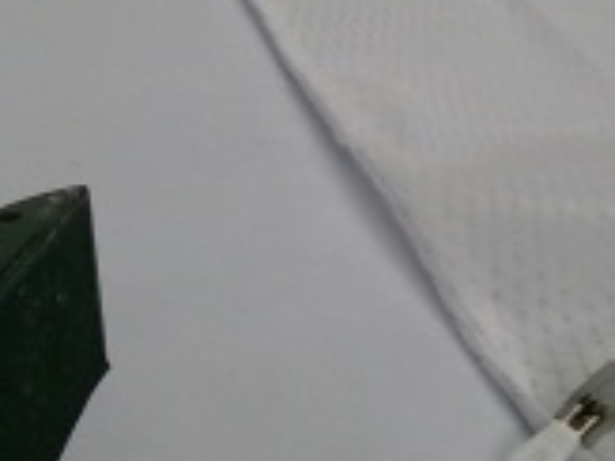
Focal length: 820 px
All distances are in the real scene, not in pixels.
(1) Tell me how far it is between the point at [601, 32] and the point at [175, 300].
Solution: Best guess: 28.2 centimeters.
(2) how much behind the point at [175, 300] is the point at [130, 20]
Solution: Around 8.1 centimeters deeper.
(3) Report the point-to-point distance between the point at [220, 353] and the point at [130, 20].
Solution: Around 14.3 centimeters.
(4) Work out how far the point at [198, 292] is from the point at [265, 35].
Solution: Estimated: 13.1 centimeters.
